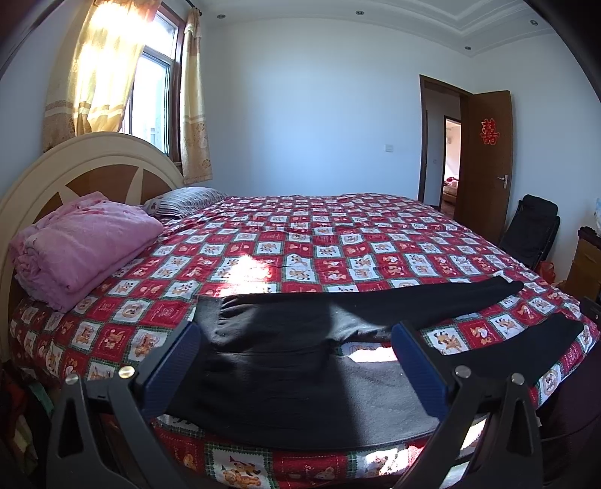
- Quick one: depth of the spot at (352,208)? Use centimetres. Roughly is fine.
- 126 cm.
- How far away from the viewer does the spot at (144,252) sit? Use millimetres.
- 709 mm.
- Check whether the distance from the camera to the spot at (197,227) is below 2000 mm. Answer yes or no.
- Yes.
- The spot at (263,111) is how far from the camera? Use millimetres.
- 2064 mm.
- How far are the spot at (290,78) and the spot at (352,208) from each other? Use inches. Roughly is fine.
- 70 in.
